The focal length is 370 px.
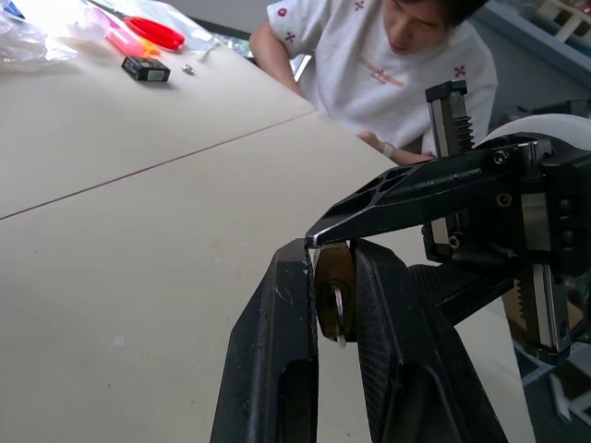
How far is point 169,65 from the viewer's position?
1.621 ft

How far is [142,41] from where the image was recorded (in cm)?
48.9

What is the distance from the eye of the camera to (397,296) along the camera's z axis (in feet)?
0.228

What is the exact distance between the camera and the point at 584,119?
125 millimetres

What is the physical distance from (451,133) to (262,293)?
11.1cm

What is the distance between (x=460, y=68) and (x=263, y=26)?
461 mm

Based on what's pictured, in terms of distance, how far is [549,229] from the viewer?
0.362ft

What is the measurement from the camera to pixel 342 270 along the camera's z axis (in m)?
0.089

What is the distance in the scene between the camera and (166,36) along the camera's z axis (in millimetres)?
531

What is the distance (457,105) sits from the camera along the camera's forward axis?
143mm

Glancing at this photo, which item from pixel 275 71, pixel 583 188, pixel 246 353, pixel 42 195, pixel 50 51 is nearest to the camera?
pixel 246 353

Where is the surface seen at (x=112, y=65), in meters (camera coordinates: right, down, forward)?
(-0.210, -0.181, 0.412)

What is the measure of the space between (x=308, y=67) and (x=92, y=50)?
1.900ft

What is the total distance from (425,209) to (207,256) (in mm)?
197

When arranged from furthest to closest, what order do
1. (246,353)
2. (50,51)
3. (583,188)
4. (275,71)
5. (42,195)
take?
(275,71), (50,51), (42,195), (583,188), (246,353)

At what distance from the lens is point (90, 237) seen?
0.233 metres

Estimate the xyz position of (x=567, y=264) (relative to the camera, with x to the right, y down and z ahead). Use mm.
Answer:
(82, 13, 108)

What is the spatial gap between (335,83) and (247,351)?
885 mm

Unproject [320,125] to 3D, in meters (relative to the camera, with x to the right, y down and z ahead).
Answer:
(0.047, -0.178, 0.666)

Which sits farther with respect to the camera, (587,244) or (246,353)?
(587,244)

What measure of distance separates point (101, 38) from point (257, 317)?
483 mm

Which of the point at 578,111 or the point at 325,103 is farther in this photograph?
the point at 325,103

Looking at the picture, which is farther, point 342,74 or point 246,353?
point 342,74
